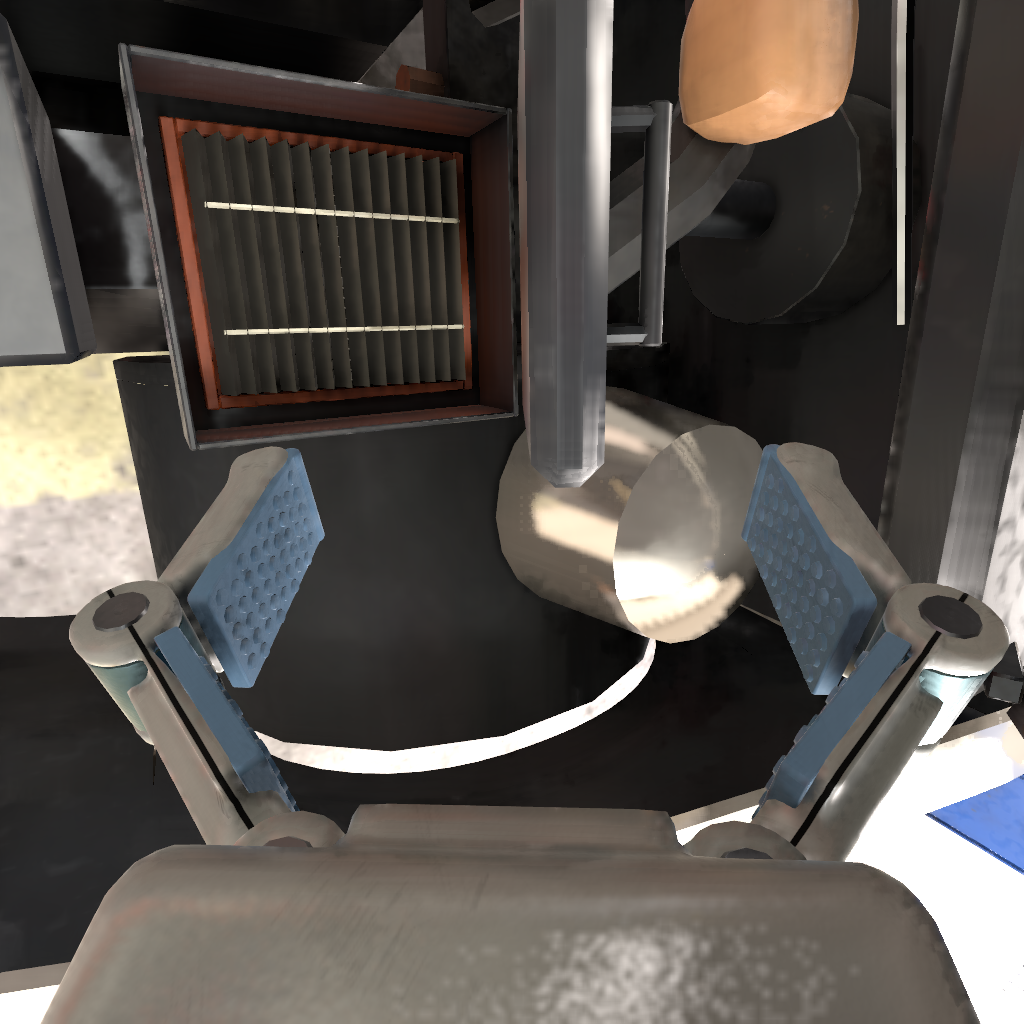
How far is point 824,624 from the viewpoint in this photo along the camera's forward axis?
0.10 meters

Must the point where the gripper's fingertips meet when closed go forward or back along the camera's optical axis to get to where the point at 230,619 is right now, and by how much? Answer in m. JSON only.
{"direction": "back", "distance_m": 0.034}

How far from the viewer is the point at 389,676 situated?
58.4 centimetres

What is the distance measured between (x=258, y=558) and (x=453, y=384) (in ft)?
1.23

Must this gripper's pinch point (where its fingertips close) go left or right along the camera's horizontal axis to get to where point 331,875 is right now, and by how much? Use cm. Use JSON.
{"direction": "left", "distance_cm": 1.9}

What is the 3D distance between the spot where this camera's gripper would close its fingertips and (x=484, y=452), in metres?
0.41

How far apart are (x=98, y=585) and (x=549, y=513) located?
947 mm

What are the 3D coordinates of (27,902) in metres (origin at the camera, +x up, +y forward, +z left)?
(-0.278, 0.438, 0.345)

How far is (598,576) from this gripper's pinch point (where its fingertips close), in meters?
0.34

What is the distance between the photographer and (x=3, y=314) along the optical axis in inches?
12.65

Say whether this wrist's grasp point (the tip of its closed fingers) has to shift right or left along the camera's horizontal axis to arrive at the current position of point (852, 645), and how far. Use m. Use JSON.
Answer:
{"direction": "right", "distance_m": 0.051}

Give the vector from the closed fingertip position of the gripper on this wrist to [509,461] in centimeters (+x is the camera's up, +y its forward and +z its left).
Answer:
(4.0, 40.6, 0.6)

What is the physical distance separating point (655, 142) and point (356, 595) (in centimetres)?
43.9

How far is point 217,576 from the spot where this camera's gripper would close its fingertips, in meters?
0.07

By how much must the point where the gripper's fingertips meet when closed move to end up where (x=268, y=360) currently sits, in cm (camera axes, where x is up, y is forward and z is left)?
(9.1, 25.4, 15.8)

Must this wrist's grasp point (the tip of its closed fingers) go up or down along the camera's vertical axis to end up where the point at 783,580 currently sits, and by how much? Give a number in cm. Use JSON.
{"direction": "down", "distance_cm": 1.8}

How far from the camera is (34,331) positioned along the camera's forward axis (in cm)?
32.9

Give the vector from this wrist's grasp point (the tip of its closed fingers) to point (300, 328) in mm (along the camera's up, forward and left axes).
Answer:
(112, 254, 138)

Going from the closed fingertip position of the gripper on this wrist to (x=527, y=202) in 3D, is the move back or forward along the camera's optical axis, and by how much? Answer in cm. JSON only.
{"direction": "forward", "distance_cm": 8.7}

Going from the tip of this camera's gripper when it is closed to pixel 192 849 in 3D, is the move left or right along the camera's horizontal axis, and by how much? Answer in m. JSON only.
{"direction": "left", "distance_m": 0.032}
